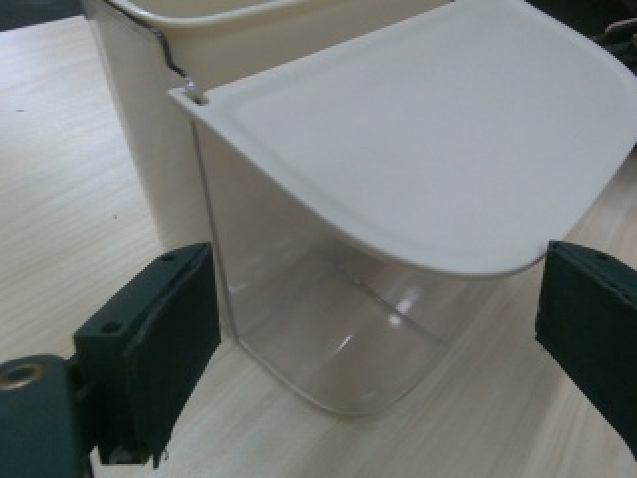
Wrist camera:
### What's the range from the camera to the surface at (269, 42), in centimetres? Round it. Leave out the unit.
12

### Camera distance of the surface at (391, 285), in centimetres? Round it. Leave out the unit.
23

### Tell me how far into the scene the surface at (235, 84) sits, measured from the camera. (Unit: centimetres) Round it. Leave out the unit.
12

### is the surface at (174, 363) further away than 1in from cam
Yep.

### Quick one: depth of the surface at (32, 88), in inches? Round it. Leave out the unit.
13

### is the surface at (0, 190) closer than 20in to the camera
Yep.

